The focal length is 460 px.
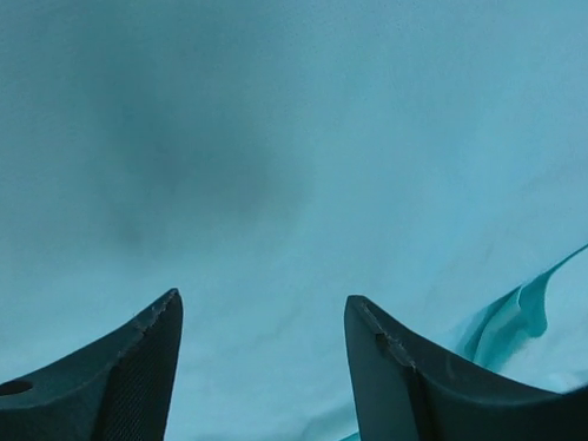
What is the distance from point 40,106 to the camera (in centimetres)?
12.5

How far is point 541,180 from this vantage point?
22.6 centimetres

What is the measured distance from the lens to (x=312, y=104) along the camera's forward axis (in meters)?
0.158

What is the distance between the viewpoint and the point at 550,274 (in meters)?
0.273

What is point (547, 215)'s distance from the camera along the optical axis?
0.242m

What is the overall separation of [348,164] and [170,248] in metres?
0.073

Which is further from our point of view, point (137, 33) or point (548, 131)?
point (548, 131)

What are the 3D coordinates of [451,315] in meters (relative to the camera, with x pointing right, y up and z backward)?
(0.087, -0.052, -0.255)

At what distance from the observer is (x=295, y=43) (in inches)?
5.71

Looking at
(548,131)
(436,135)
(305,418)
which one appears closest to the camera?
(436,135)

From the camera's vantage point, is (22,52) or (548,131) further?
(548,131)

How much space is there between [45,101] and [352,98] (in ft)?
0.317

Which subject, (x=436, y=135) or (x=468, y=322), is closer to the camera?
(x=436, y=135)

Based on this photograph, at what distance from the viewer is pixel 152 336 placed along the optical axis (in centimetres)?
10.4

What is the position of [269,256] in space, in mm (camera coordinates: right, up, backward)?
(-10, -14, -182)

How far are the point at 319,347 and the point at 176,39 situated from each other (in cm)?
15.3

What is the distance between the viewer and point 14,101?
122mm

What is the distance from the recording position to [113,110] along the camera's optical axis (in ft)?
0.436

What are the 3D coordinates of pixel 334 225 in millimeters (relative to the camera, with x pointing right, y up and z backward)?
(16, -2, -188)

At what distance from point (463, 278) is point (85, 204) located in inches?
7.32

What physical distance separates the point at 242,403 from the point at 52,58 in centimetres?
17.2

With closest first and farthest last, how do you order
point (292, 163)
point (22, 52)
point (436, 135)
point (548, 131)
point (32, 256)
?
point (22, 52), point (32, 256), point (292, 163), point (436, 135), point (548, 131)

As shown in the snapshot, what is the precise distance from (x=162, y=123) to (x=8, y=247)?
0.061m
